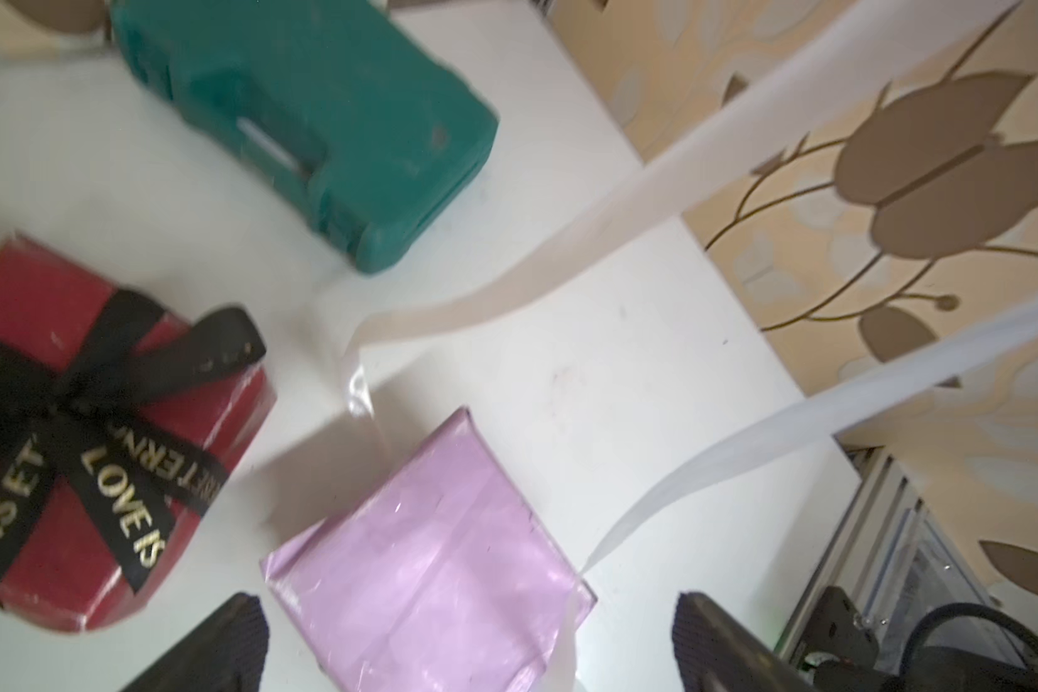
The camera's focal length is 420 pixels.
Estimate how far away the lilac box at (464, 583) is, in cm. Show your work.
True size ≈ 13.2 cm
Opposite edges: (330, 676), (543, 530)
Apparent size = sqrt((543 - 330)^2 + (676 - 530)^2) = 258 px
Distance = focal length * true size / apparent size = 420 * 13.2 / 258 = 21.5 cm
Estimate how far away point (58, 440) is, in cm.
17.7
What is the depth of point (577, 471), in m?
0.366
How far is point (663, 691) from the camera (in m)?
0.335
